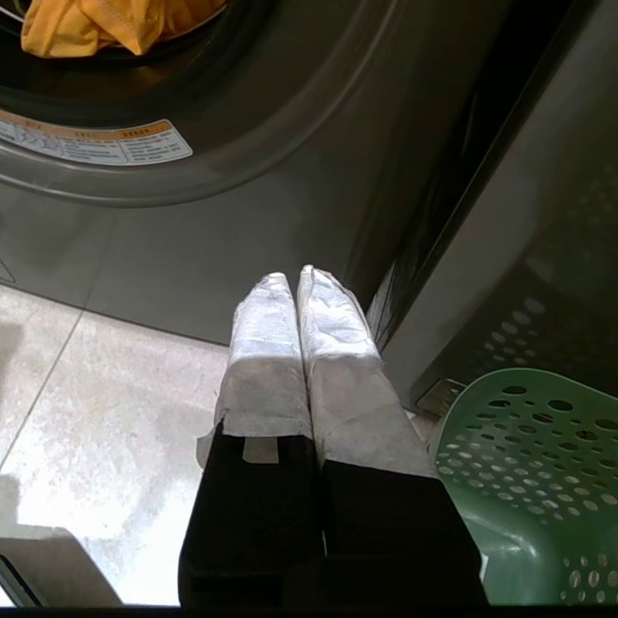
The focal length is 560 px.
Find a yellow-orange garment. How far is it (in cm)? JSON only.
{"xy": [72, 27], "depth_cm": 49.3}
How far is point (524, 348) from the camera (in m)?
0.518
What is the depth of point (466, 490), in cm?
67.8
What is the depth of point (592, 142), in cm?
32.2
